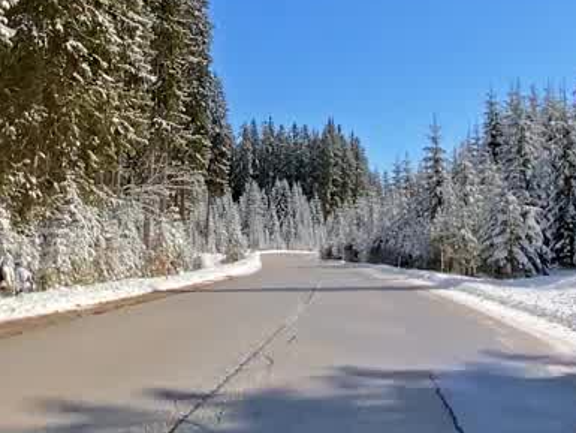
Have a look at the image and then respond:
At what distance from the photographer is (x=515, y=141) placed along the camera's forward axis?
64653 mm

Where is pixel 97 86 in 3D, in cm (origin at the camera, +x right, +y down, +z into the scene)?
(-542, -366, 2269)

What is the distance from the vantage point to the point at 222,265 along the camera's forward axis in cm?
5148

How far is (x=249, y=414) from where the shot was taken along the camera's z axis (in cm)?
711

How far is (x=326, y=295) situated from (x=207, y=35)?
27.2 meters

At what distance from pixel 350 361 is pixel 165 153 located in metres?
29.3

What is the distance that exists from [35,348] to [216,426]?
4.67 metres

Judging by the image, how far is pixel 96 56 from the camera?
894 inches

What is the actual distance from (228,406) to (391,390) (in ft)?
6.53

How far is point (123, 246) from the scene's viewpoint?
29.7 meters

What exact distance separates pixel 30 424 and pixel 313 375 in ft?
12.5

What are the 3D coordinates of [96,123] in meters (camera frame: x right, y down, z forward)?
(-5.61, -2.69, 23.43)

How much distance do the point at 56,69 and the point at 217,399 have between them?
15.0m

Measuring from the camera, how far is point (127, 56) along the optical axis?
27.3 m

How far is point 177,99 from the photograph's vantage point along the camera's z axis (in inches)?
1501

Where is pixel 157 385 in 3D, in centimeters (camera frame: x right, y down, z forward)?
(-129, 156, 814)

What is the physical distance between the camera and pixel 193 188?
161ft

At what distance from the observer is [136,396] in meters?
7.54
